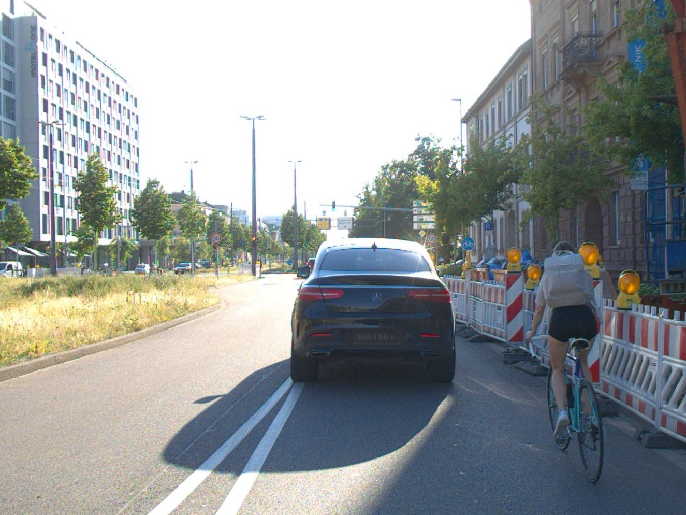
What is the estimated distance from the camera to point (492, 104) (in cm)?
5653

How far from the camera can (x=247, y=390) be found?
383 inches

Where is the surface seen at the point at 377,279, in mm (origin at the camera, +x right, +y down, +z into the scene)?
(383, 224, 9227)

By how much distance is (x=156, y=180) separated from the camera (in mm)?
44412

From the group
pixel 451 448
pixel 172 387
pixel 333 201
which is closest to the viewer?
pixel 451 448

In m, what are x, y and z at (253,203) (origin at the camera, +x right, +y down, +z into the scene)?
(-7.11, -4.14, 67.58)

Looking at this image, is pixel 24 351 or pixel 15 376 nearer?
pixel 15 376

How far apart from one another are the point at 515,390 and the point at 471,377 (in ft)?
3.39

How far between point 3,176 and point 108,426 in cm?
1865

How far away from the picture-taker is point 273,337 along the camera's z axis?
16.2 meters

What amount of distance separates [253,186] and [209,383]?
5785cm

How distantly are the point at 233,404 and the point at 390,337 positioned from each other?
1847 mm

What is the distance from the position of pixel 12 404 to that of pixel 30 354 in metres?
3.73

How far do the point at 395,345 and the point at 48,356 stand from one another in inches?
225

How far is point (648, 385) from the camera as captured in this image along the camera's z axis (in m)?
7.36

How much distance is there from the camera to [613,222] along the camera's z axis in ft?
101

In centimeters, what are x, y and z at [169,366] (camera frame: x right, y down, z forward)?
(-243, 145, 1193)

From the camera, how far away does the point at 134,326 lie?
1659 centimetres

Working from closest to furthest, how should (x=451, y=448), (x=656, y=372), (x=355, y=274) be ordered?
1. (x=451, y=448)
2. (x=656, y=372)
3. (x=355, y=274)

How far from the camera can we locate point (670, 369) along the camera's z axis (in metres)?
6.77

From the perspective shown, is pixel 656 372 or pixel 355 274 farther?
pixel 355 274

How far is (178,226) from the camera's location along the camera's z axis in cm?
4500

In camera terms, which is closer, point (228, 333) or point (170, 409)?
point (170, 409)
